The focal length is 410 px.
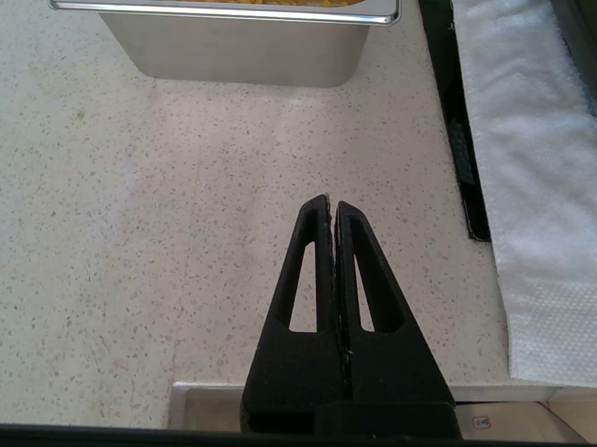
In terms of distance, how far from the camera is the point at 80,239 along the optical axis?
0.31 meters

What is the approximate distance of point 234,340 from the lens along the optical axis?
0.902 ft

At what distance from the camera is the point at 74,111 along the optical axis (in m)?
0.36

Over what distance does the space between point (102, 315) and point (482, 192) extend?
0.30 meters

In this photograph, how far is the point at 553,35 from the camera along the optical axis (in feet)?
1.27

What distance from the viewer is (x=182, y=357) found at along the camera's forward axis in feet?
0.88

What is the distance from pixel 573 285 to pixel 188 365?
0.892 ft

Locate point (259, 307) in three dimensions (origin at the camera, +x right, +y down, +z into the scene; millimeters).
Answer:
(-28, 60, 285)

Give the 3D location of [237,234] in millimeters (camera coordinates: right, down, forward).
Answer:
(-47, 9, 309)

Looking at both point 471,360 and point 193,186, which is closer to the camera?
point 471,360

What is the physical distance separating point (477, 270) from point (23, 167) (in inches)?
14.90

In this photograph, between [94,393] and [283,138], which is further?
[283,138]

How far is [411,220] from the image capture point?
316mm

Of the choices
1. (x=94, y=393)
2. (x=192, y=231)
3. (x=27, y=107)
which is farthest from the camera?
(x=27, y=107)

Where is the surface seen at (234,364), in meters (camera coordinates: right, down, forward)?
(-0.043, 0.095, 0.268)

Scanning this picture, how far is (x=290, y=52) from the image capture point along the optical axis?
327 mm

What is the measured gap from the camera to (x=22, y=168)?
336 mm

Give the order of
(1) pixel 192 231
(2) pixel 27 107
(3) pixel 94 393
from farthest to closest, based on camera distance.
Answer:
(2) pixel 27 107 → (1) pixel 192 231 → (3) pixel 94 393

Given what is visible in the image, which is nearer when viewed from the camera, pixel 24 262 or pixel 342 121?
pixel 24 262

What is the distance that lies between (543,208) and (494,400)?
147 mm

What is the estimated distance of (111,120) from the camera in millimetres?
359

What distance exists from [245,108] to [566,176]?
0.890 feet

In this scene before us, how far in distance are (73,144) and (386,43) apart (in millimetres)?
313
